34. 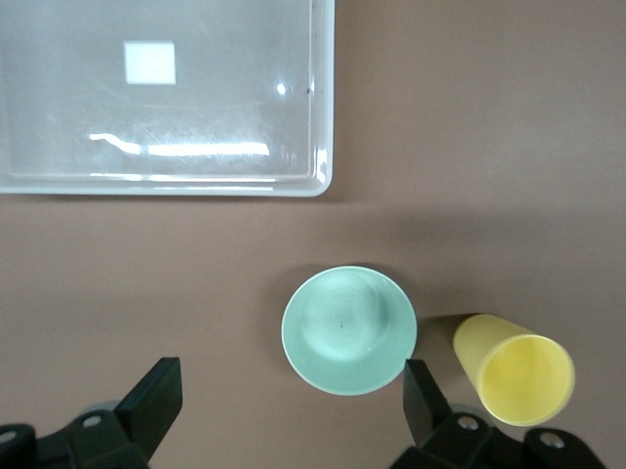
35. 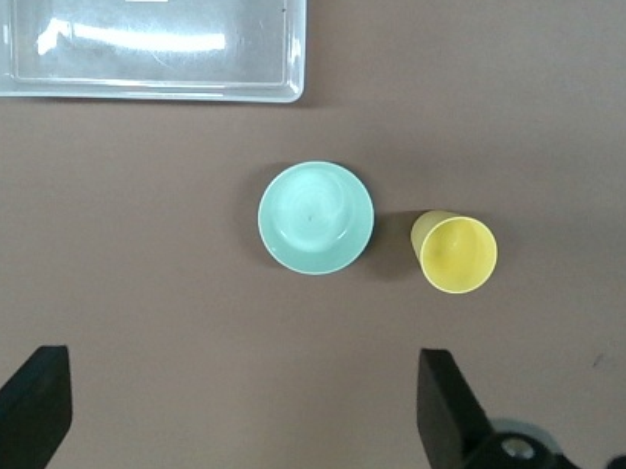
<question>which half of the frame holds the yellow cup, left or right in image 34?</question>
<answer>right</answer>
